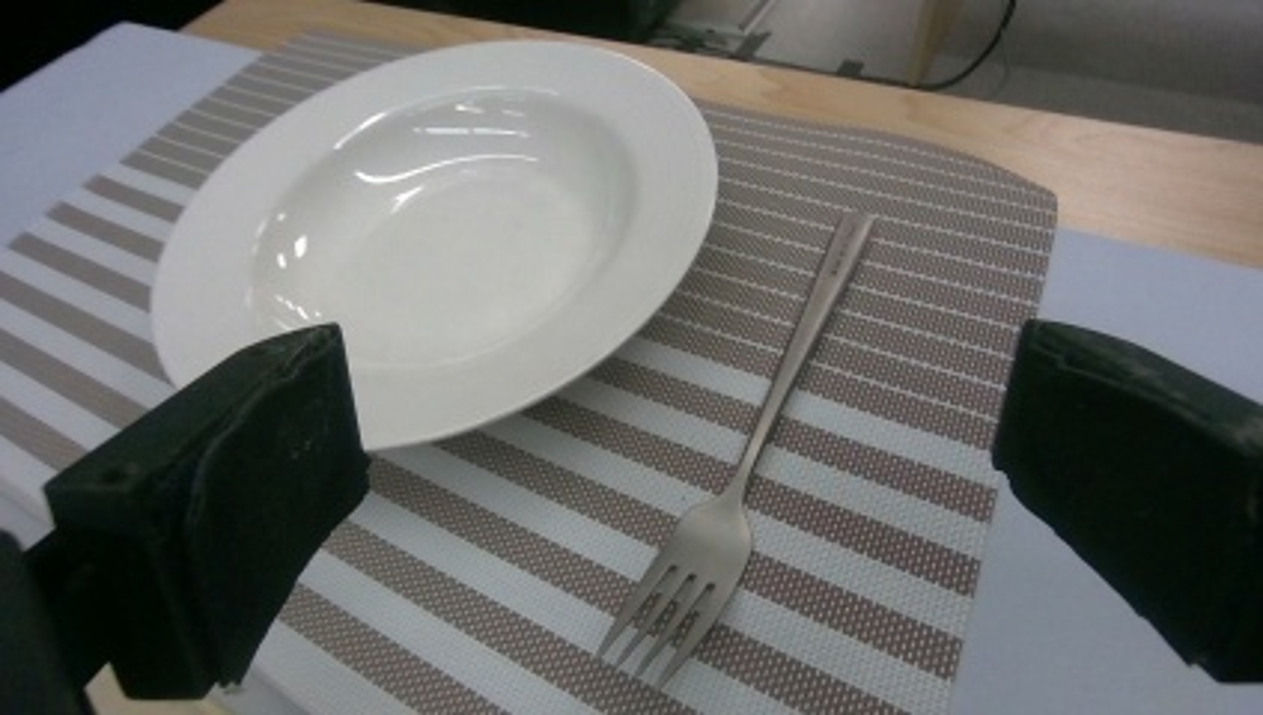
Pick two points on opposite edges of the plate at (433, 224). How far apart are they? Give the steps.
Physical span ≈ 20.5 cm
Opposite edges: (157, 348), (709, 141)
Apparent span = sqrt((709 - 157)^2 + (348 - 141)^2) = 590 px
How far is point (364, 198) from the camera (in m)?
0.285
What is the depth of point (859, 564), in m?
0.182
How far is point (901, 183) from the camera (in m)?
0.269
